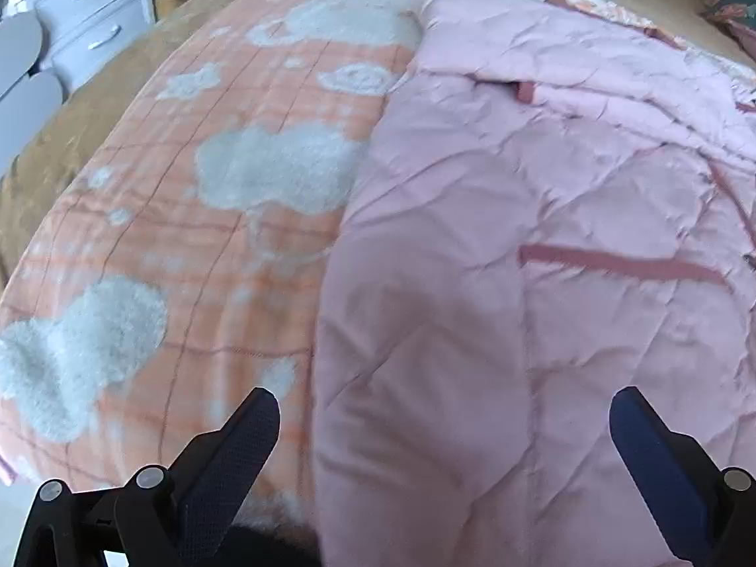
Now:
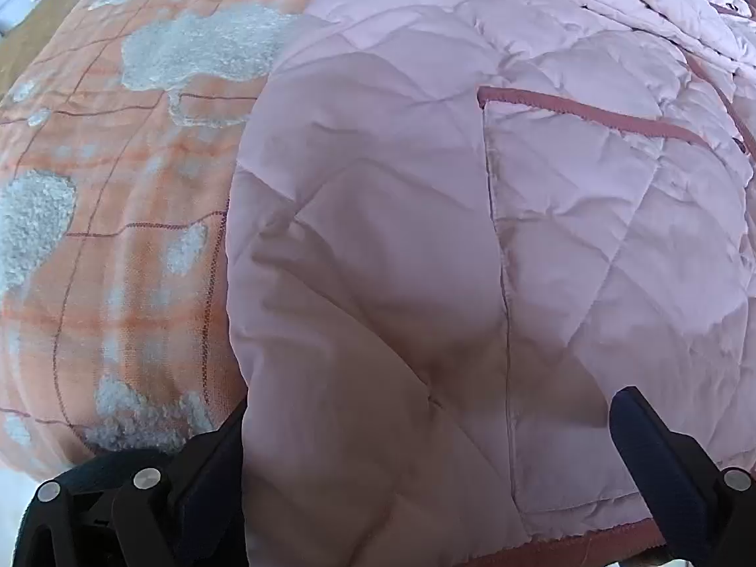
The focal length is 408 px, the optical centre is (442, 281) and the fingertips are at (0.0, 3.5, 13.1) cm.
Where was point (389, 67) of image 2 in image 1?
[445, 229]
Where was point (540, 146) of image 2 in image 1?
[568, 305]
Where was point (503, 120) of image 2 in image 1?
[539, 280]
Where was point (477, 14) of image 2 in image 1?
[520, 155]
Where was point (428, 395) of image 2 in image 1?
[469, 505]
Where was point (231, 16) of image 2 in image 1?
[298, 137]
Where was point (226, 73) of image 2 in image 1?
[299, 204]
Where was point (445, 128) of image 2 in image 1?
[491, 291]
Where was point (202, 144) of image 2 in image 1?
[284, 278]
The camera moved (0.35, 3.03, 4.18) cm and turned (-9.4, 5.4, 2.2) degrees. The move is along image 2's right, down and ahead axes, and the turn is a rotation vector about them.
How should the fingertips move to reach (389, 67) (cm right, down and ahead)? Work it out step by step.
Match in image 1: (445, 229)
Lens distortion: too large to triangulate
Estimated depth ≈ 15.0 cm
Right of the camera ≈ -2.2 cm
Down from the camera ≈ -8.8 cm
From the fingertips = (right, down, depth) - fingertips = (-2.2, -8.8, 15.0) - (0.0, 3.5, 13.1) = (-2.2, -12.3, 1.9) cm
If I closed now, would that point be between the fingertips? no
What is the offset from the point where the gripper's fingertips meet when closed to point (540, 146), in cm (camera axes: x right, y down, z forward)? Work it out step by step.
Match in image 1: (568, 305)
Lens distortion: too large to triangulate
Estimated depth ≈ 14.9 cm
Right of the camera ≈ 3.8 cm
Down from the camera ≈ -5.2 cm
From the fingertips = (right, down, depth) - fingertips = (3.8, -5.2, 14.9) - (0.0, 3.5, 13.1) = (3.8, -8.7, 1.8) cm
If I closed now, would that point be between the fingertips? no
